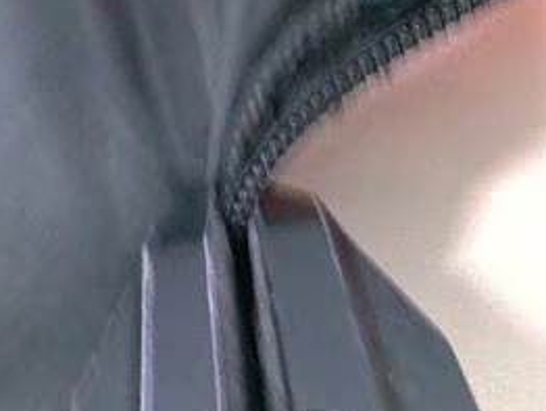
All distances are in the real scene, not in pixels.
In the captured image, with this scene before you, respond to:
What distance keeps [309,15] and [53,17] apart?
1.58 inches

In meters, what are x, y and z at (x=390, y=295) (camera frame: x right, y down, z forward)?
(0.010, 0.008, 0.073)

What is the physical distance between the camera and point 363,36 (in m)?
0.09

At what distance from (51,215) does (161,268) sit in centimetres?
3.5

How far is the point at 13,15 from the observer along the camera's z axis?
11.2cm

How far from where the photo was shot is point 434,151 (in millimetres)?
109

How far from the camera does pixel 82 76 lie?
0.355ft

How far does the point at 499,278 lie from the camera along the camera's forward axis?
107 mm

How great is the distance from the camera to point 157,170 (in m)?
0.10

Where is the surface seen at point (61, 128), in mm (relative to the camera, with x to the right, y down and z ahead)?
(-28, -10, 108)

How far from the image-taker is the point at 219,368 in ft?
0.22

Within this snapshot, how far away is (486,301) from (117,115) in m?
0.05

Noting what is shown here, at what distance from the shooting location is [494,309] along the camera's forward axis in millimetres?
107

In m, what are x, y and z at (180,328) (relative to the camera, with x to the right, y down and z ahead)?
(-0.008, 0.011, 0.071)

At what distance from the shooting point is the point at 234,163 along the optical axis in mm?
87

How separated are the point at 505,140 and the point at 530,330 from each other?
0.02 meters
